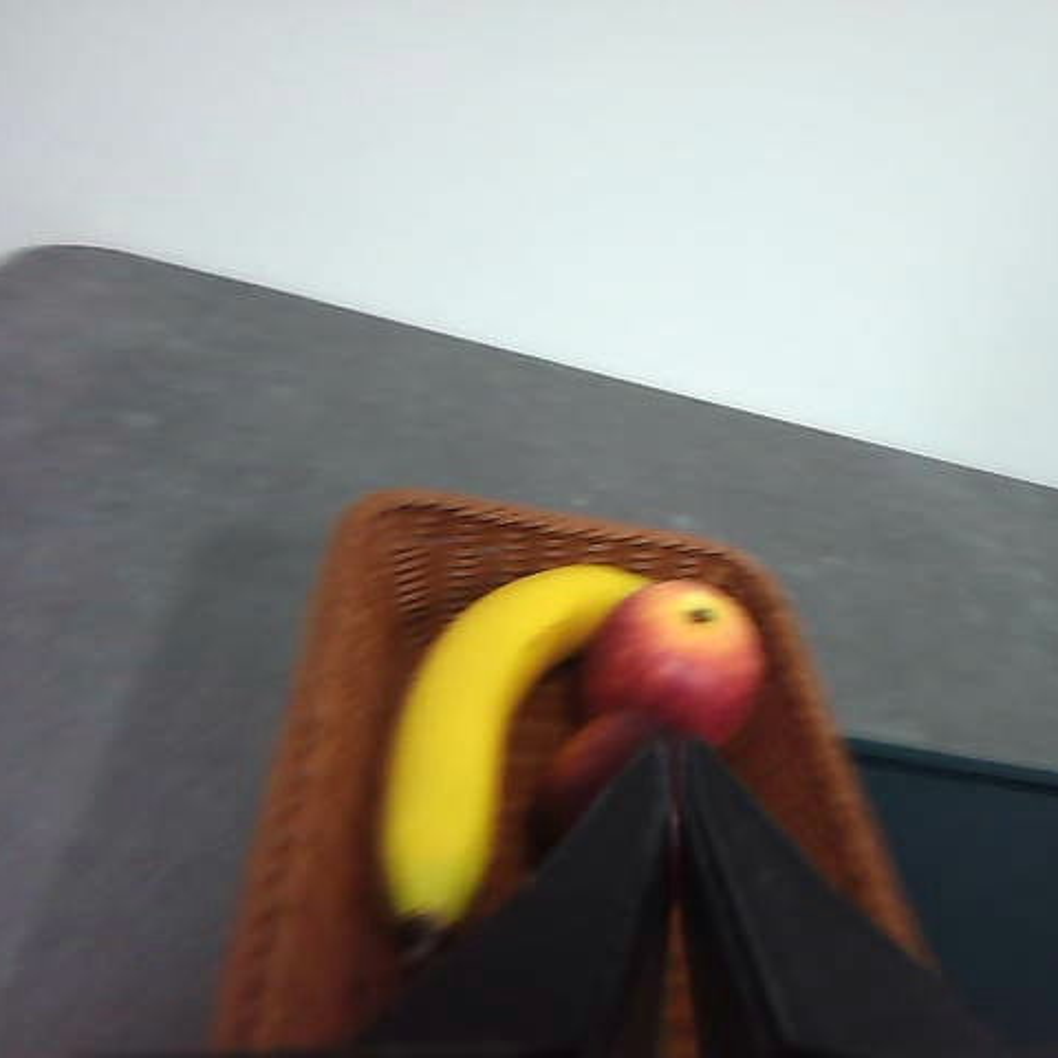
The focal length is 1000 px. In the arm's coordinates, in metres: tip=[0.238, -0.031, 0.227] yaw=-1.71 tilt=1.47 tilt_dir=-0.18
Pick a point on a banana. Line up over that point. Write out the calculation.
Banana: pixel (538, 618)
Where the gripper would land: below the image
Gap right in the image ≈ -0.016 m
Gap up in the image ≈ 0.243 m
Image right, in the arm's axes = (cos(yaw), sin(yaw)) = (cos(-1.71), sin(-1.71)) = (-0.139, -0.990)
Image up, in the arm's axes = (-sin(yaw), cos(yaw)) = (0.990, -0.139)
Move = gap right * image right + gap up * image up = -0.016 * (-0.139, -0.990) + 0.243 * (0.990, -0.139) = (0.243, -0.018) m
Goal = tip + move = (0.238, -0.031) + (0.243, -0.018) = (0.481, -0.049) m
Length of the move = sqrt(0.243^2 + (-0.018)^2) = 0.244 m
Lined up before moving (within 0.02 m)? 0.244 >= 0.02, so no
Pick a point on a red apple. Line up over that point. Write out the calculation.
Red apple: pixel (675, 660)
Where the gripper would land: below the image
Gap right in the image ≈ 0.037 m
Gap up in the image ≈ 0.214 m
Image right, in the arm's axes = (cos(yaw), sin(yaw)) = (cos(-1.71), sin(-1.71)) = (-0.139, -0.990)
Image up, in the arm's axes = (-sin(yaw), cos(yaw)) = (0.990, -0.139)
Move = gap right * image right + gap up * image up = 0.037 * (-0.139, -0.990) + 0.214 * (0.990, -0.139) = (0.207, -0.066) m
Goal = tip + move = (0.238, -0.031) + (0.207, -0.066) = (0.445, -0.097) m
Length of the move = sqrt(0.207^2 + (-0.066)^2) = 0.217 m
Lined up before moving (within 0.02 m)? 0.217 >= 0.02, so no
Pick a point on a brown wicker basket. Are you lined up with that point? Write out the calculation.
Brown wicker basket: pixel (314, 970)
Where the gripper would land: below the image
Gap right in the image ≈ -0.051 m
Gap up in the image ≈ 0.086 m
Image right, in the arm's axes = (cos(yaw), sin(yaw)) = (cos(-1.71), sin(-1.71)) = (-0.139, -0.990)
Image up, in the arm's axes = (-sin(yaw), cos(yaw)) = (0.990, -0.139)
Move = gap right * image right + gap up * image up = -0.051 * (-0.139, -0.990) + 0.086 * (0.990, -0.139) = (0.092, 0.039) m
Goal = tip + move = (0.238, -0.031) + (0.092, 0.039) = (0.330, 0.008) m
Length of the move = sqrt(0.092^2 + 0.039^2) = 0.100 m
Lined up (within 0.02 m)? 0.100 >= 0.02, so no
